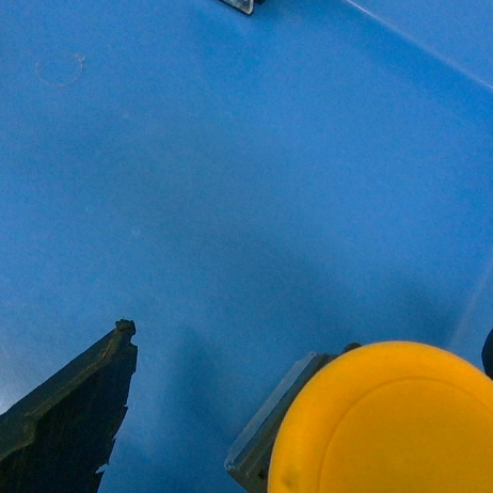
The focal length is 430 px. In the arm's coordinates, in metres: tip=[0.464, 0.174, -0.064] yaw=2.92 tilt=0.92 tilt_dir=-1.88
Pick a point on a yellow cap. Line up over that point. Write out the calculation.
Yellow cap: at (413, 427)
Going straight down, the gripper lands at: (287, 361)
Error right in the picture: about 0.008 m
Error up in the picture: about -0.018 m
Picture right, in the arm's axes = (cos(yaw), sin(yaw)) = (cos(2.92), sin(2.92)) = (-0.976, 0.220)
Picture up, in the arm's axes = (-sin(yaw), cos(yaw)) = (-0.220, -0.976)
Move = error right * picture right + error up * picture up = 0.008 * (-0.976, 0.220) + (-0.018) * (-0.220, -0.976) = (-0.004, 0.019) m
Goal = tip + move = (0.464, 0.174) + (-0.004, 0.019) = (0.460, 0.193) m
Length of the move = sqrt((-0.004)^2 + 0.019^2) = 0.019 m
Lined up before moving (within 0.02 m)? 0.019 < 0.02, so yes
